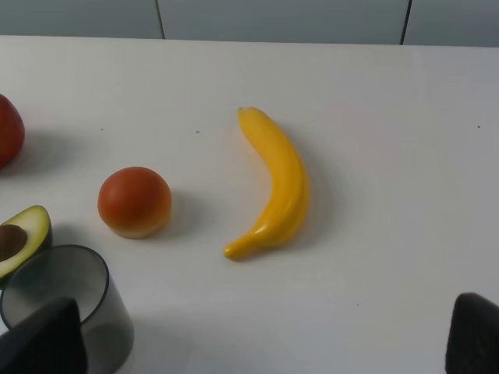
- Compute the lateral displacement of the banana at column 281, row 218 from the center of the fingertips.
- Right: 27 mm
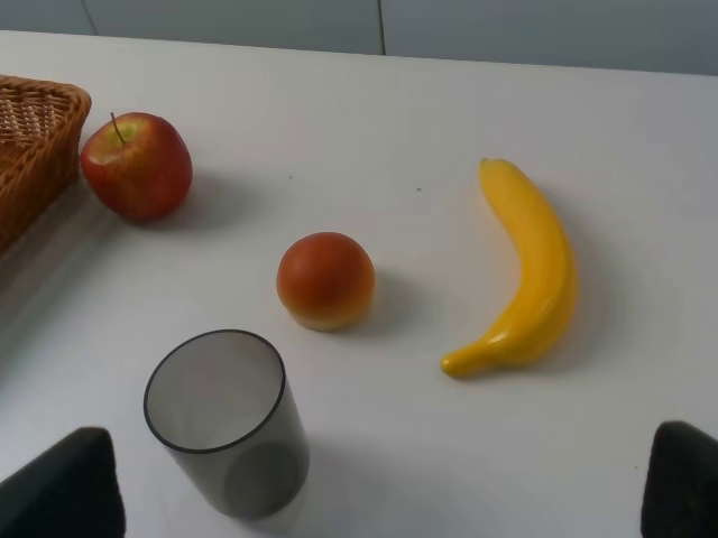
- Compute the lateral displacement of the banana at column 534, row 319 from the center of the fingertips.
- Right: 106 mm
